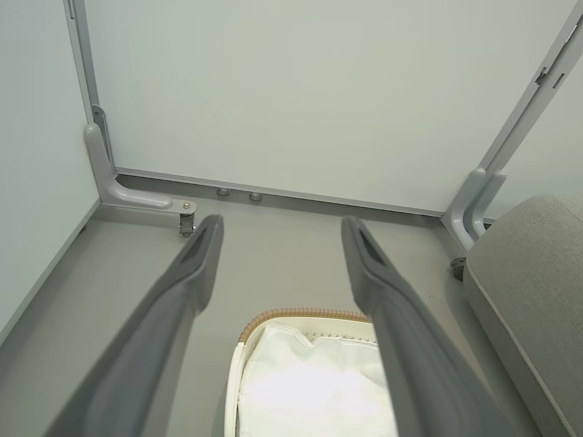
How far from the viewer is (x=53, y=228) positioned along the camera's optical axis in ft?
1.55

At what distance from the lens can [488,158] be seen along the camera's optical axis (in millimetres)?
787

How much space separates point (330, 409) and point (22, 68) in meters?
0.64

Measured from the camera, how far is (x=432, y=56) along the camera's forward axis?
2.026 feet

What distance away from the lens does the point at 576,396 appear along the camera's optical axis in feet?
1.41

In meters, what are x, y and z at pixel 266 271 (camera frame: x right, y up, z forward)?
(-0.056, -0.121, 0.684)

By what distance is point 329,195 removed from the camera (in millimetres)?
827

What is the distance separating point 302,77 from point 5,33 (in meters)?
0.49

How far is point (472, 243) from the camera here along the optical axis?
81.9cm

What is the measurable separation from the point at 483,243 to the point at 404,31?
0.47 metres

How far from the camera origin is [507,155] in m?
0.79

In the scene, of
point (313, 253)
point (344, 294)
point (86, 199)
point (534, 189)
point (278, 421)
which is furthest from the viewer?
point (534, 189)

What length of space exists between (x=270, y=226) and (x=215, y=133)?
0.28 m

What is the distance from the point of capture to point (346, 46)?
0.59 meters

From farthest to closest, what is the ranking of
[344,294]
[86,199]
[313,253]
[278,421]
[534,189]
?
[534,189]
[313,253]
[344,294]
[86,199]
[278,421]

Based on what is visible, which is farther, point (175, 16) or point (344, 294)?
point (344, 294)

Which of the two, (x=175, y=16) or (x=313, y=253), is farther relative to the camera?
(x=313, y=253)

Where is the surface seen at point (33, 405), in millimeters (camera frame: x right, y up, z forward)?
(-377, -276, 399)

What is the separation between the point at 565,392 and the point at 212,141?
78.8cm

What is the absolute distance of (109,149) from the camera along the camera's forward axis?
680 mm

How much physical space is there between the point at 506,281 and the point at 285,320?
429 mm

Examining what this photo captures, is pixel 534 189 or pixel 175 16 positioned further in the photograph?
pixel 534 189

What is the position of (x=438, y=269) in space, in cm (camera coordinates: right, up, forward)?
(38.9, -13.6, 80.9)
